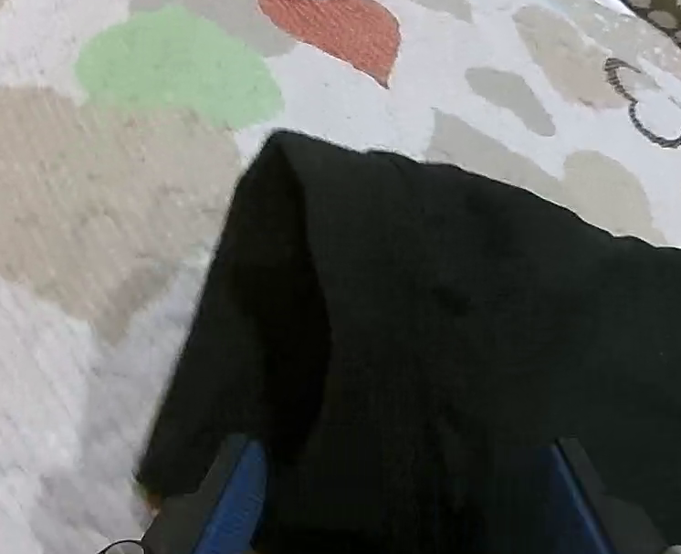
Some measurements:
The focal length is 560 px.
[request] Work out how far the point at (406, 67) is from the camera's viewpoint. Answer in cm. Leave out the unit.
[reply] 31.0
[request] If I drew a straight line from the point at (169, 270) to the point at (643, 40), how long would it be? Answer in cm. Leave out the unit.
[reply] 62.3
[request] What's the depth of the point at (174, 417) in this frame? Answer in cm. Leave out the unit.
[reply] 15.5
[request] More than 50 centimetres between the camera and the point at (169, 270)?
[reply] no
